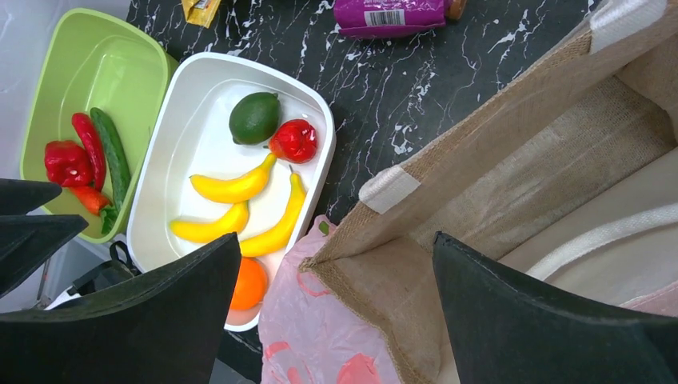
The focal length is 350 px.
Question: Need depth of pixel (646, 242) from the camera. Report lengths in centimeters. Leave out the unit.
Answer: 27.8

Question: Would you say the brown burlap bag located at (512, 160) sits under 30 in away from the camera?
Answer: yes

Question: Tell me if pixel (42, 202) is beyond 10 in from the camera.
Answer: yes

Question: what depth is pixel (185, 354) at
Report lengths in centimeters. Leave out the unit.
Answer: 9.7

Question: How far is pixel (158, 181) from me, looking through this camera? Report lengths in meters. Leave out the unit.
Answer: 0.555

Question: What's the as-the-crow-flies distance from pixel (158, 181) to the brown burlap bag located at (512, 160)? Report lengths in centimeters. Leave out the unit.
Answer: 52.1

